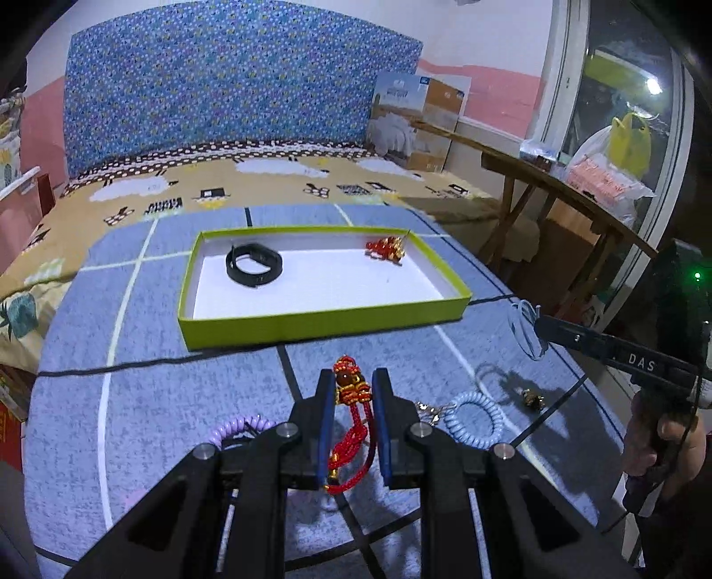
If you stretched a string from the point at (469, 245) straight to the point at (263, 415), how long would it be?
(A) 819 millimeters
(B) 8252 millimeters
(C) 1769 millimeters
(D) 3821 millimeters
(A) 819 millimeters
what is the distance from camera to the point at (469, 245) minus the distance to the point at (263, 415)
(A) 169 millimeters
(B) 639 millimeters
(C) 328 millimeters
(B) 639 millimeters
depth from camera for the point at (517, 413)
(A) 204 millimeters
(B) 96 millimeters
(A) 204 millimeters
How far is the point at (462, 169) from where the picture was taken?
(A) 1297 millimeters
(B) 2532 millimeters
(A) 1297 millimeters
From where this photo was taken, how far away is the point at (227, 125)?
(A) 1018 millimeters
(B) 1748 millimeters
(A) 1018 millimeters
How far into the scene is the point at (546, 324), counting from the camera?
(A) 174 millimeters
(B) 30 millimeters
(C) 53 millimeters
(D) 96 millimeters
(A) 174 millimeters
